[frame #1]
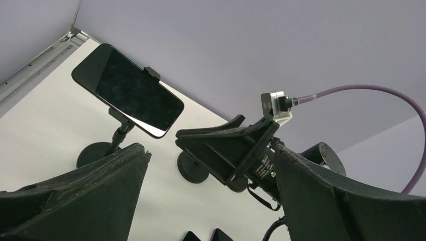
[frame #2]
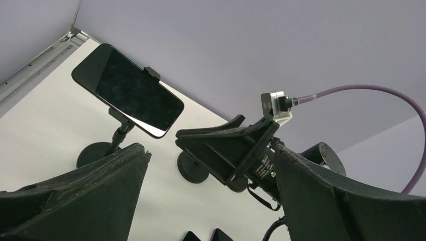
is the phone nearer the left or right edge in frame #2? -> left
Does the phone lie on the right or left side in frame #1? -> left
